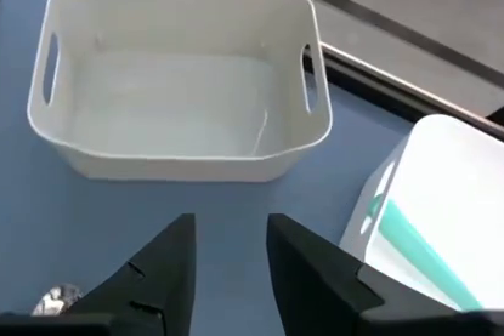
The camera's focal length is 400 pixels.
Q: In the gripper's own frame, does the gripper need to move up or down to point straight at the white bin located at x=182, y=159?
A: down
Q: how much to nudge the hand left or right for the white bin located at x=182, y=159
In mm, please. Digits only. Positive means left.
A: +26
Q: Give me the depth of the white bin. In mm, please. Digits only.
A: 258
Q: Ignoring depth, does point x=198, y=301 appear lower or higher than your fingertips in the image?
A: lower
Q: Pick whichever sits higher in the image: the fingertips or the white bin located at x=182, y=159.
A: the white bin located at x=182, y=159
